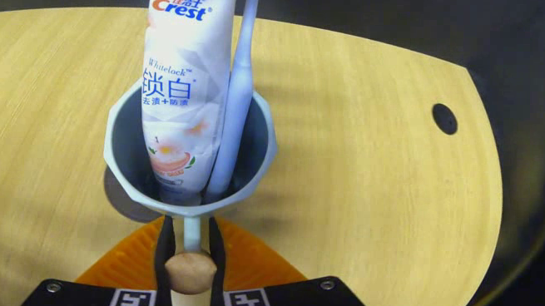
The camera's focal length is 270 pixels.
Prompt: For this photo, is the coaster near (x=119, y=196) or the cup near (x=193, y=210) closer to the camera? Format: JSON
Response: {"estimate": "cup"}

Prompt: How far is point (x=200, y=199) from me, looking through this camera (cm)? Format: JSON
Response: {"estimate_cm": 15.2}

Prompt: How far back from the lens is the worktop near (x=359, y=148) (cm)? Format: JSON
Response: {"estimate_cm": 25.6}

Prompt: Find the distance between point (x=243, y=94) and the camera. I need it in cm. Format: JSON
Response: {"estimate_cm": 11.2}

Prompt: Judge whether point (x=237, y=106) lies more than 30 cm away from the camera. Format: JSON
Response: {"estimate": false}

